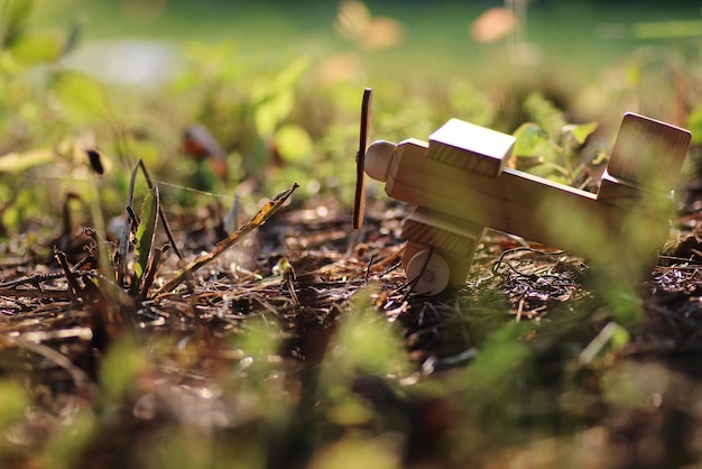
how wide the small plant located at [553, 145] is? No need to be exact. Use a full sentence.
The real width of the small plant located at [553, 145] is roughly 4 centimeters.

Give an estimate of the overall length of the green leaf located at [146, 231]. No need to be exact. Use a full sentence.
Based on the photo, the length of the green leaf located at [146, 231] is estimated at 4 centimeters.

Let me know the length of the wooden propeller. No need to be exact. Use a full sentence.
A ruler laid along the wooden propeller would read about 6 centimeters.

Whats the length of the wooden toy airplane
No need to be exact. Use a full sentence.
Taking its longest dimension, the wooden toy airplane measures about 12 centimeters.

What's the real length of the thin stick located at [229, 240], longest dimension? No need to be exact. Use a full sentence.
The span of the thin stick located at [229, 240] along its longest direction is 7 centimeters.

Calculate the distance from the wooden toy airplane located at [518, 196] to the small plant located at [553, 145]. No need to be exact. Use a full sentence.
The Euclidean distance from the wooden toy airplane located at [518, 196] to the small plant located at [553, 145] measures 8 centimeters.

